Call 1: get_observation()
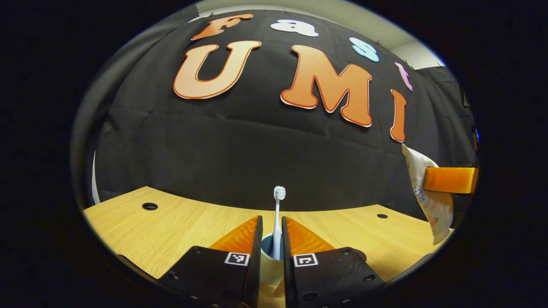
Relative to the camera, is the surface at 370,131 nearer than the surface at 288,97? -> no
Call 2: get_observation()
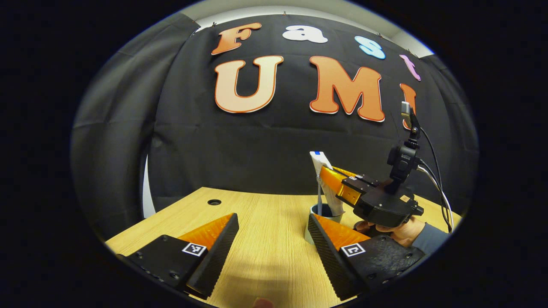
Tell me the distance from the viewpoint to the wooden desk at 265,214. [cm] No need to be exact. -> 44
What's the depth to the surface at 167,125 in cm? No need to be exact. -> 48
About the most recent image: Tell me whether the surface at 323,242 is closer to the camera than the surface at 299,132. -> yes
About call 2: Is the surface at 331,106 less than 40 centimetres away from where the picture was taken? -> no
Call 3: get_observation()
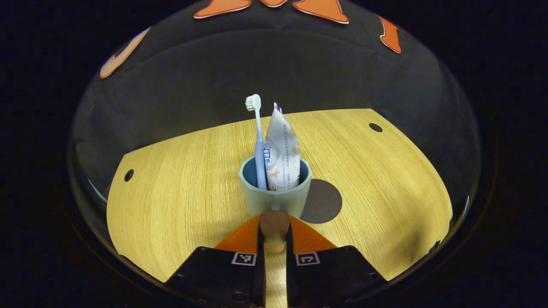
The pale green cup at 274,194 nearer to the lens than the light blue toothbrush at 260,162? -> yes
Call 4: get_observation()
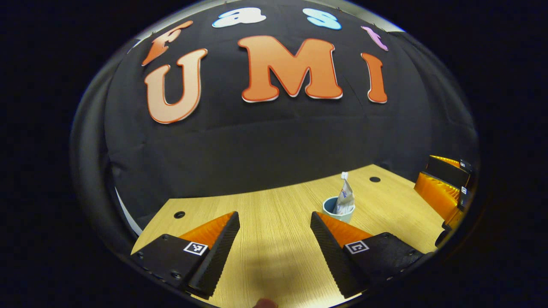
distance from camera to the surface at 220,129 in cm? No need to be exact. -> 38
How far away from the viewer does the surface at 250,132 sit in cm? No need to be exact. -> 40
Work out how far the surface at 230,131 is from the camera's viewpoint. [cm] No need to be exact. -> 39
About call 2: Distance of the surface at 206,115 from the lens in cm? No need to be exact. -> 54
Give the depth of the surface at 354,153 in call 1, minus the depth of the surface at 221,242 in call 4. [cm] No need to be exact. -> 37
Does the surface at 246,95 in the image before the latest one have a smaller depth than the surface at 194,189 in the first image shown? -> yes
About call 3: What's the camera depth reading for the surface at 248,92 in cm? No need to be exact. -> 32
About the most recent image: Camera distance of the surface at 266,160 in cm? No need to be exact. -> 45
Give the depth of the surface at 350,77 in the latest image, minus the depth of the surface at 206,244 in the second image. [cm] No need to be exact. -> 29
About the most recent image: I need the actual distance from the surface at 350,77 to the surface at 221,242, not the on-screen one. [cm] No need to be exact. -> 60
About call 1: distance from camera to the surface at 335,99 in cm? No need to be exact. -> 40
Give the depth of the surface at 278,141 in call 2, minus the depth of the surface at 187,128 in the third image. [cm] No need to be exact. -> 18
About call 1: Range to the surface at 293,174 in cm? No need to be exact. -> 43
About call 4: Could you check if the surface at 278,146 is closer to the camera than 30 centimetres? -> no
